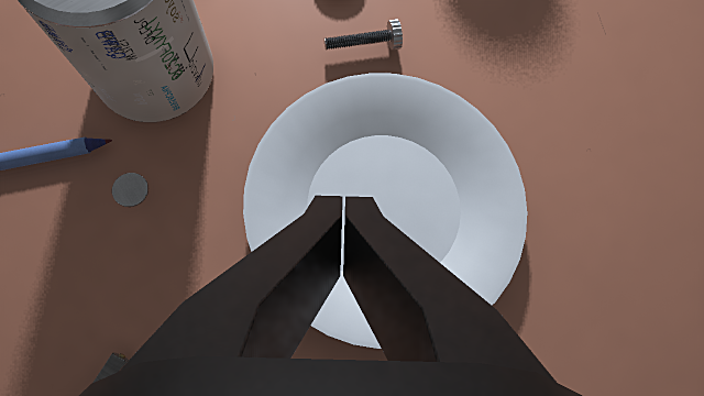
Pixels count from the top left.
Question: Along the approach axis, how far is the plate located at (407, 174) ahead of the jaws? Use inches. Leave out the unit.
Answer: 7.0

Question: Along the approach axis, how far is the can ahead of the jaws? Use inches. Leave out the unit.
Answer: 4.9

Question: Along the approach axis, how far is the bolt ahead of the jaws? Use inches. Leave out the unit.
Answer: 8.6

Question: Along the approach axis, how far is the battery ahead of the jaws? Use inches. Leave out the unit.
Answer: 4.0

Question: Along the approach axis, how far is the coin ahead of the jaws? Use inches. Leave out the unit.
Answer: 6.4

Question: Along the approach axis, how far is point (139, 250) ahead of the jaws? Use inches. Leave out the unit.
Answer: 5.7

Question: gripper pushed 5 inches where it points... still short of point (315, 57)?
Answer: Yes.

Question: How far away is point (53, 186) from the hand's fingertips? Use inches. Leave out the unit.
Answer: 9.5

